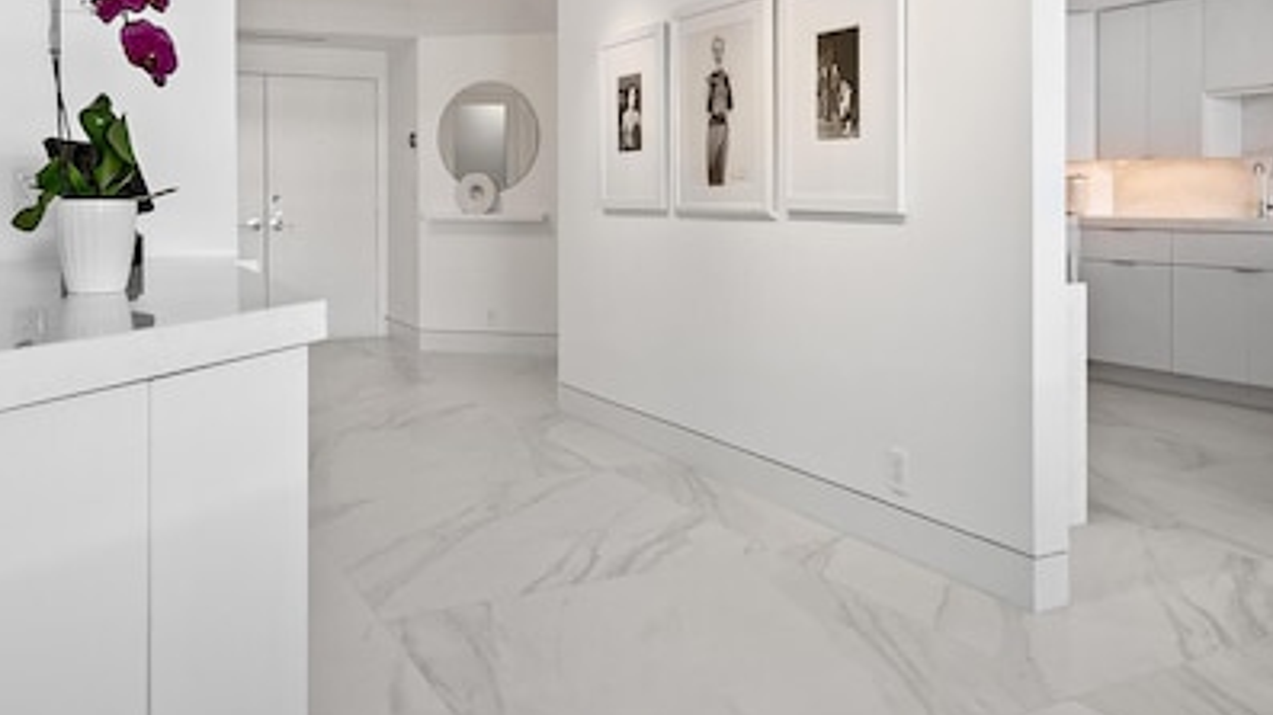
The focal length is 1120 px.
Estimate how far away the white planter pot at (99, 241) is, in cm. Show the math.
Edges: (94, 198), (94, 296)
True size: about 17.6 cm
Apparent size = 296 - 198 = 98 px
Depth = focal length * true size / apparent size = 1120 * 17.6 / 98 = 201.1 cm
